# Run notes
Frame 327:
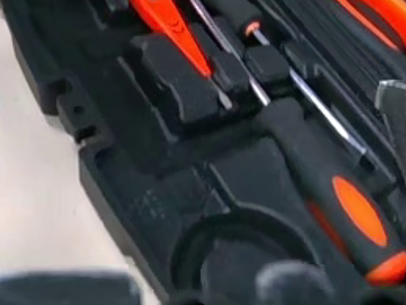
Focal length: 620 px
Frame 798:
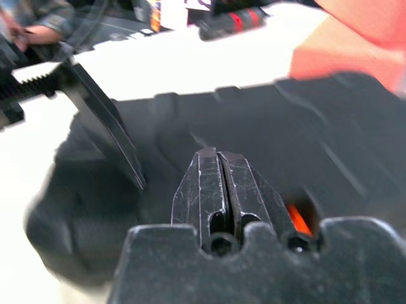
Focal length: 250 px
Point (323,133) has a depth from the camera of 170 mm.
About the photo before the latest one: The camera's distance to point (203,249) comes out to 238 mm.
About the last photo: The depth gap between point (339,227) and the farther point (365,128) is 118 mm.
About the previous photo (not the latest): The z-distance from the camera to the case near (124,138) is 257 mm.
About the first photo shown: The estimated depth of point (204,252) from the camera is 237 mm.
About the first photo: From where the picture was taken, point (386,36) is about 325 mm away.
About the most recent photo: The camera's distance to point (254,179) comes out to 74 mm.
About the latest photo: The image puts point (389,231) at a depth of 52 mm.
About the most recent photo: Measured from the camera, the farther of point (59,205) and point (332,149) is point (332,149).
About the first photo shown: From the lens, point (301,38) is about 304 mm away.
